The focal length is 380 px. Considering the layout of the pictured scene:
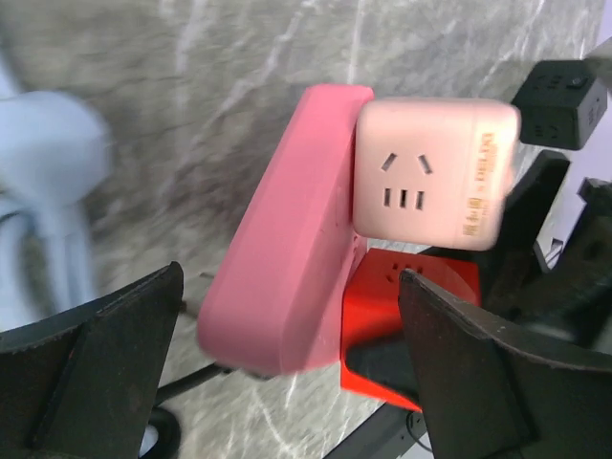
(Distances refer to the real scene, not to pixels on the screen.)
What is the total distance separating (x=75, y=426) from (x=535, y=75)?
0.443 metres

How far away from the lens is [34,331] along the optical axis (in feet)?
0.271

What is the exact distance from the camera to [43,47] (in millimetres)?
140

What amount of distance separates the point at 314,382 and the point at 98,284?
0.202 metres

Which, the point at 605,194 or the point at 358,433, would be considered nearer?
the point at 605,194

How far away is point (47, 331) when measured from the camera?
8.2cm

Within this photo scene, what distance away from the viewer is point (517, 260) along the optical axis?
0.197 metres

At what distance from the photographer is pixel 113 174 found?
169 mm

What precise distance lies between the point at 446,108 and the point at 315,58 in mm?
106

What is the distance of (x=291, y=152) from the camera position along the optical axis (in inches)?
5.82

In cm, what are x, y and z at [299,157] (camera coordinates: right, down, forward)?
(-0.2, -2.9, 14.6)

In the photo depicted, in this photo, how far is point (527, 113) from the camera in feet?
1.188

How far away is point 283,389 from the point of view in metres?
0.294

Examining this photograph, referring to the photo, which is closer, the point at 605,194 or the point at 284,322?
the point at 284,322

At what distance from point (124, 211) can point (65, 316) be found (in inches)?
3.72

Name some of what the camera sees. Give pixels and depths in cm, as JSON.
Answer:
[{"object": "red plug block", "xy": [370, 307], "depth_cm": 16.4}, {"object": "pink slab", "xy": [288, 240], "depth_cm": 12.7}, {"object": "pale pink socket cube", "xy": [430, 172], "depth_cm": 13.9}, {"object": "black cube adapter", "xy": [559, 106], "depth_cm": 33.3}]

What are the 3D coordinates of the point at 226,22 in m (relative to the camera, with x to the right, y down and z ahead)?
(-0.037, -0.100, 0.177)

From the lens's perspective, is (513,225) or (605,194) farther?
(513,225)
